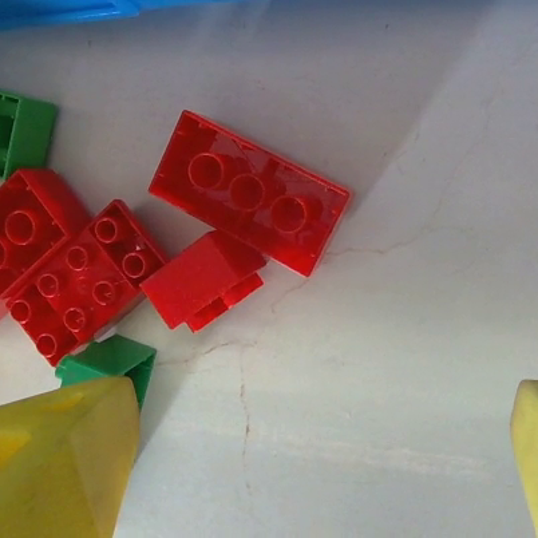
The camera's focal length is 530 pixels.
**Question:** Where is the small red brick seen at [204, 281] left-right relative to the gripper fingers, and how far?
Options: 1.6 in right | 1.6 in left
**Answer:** 1.6 in left

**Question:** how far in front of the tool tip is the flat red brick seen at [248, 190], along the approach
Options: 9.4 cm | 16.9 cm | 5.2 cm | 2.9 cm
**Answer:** 9.4 cm

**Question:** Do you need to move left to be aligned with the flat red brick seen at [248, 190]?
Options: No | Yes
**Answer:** Yes

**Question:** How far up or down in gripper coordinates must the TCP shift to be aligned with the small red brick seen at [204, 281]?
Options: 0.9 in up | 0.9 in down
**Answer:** 0.9 in down

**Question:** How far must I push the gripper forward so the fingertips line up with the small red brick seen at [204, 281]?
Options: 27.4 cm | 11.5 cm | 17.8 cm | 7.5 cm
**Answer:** 7.5 cm

